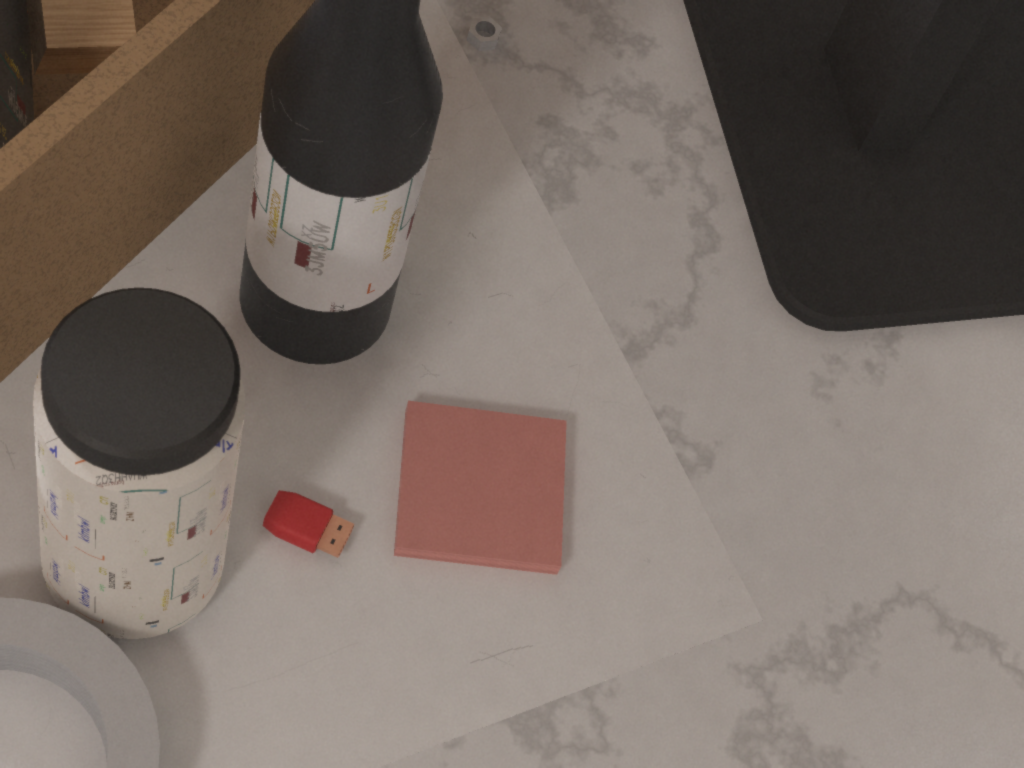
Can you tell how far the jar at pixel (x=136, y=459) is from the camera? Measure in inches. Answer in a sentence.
The z-distance from the camera to the jar at pixel (x=136, y=459) is 23.8 inches.
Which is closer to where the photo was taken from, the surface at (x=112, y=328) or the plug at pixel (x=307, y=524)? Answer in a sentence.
Looking at the surface at (x=112, y=328) and the plug at pixel (x=307, y=524), the camera sits closer to the surface at (x=112, y=328).
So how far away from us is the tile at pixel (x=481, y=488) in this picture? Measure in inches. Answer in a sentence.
The tile at pixel (x=481, y=488) is at a depth of 30.3 inches.
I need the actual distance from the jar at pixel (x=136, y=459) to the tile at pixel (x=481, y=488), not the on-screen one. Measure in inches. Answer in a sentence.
distance from the jar at pixel (x=136, y=459) to the tile at pixel (x=481, y=488) is roughly 7.6 inches
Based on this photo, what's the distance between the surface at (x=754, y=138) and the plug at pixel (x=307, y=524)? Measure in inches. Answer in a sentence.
The real-world distance between the surface at (x=754, y=138) and the plug at pixel (x=307, y=524) is approximately 10.5 inches.
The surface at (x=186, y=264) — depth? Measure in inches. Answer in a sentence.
The surface at (x=186, y=264) sits 31.6 inches from the camera.
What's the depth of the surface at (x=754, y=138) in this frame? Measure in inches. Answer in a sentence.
The z-distance from the camera to the surface at (x=754, y=138) is 34.3 inches.
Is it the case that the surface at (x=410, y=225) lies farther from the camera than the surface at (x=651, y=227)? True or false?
False.
